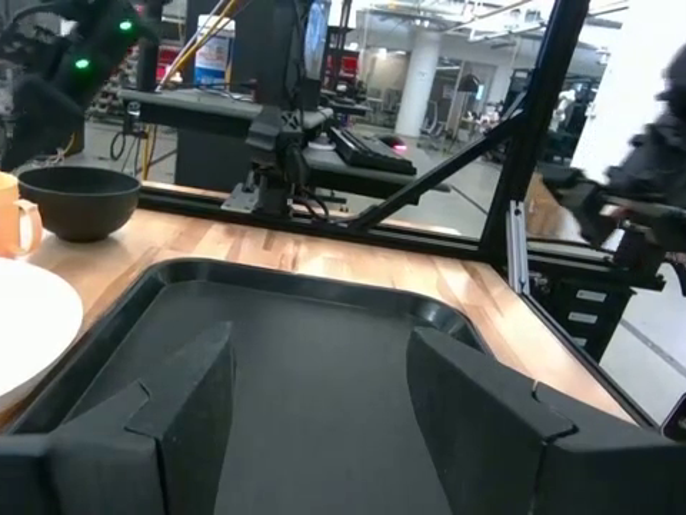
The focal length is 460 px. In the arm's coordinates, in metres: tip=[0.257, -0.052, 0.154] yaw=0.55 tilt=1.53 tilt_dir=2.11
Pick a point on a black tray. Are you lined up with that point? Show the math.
Black tray: pixel (327, 449)
Spot straight below the gripper: below the picture
Gap right in the picture ≈ 0.055 m
Gap up in the picture ≈ 0.176 m
Picture right, in the arm's axes = (cos(yaw), sin(yaw)) = (cos(0.55), sin(0.55)) = (0.853, 0.523)
Picture up, in the arm's axes = (-sin(yaw), cos(yaw)) = (-0.523, 0.853)
Move = gap right * picture right + gap up * picture up = 0.055 * (0.853, 0.523) + 0.176 * (-0.523, 0.853) = (-0.045, 0.179) m
Goal = tip + move = (0.257, -0.052) + (-0.045, 0.179) = (0.212, 0.127) m
Distance to move = sqrt((-0.045)^2 + 0.179^2) = 0.185 m
Lined up (within 0.02 m)? 0.185 >= 0.02, so no
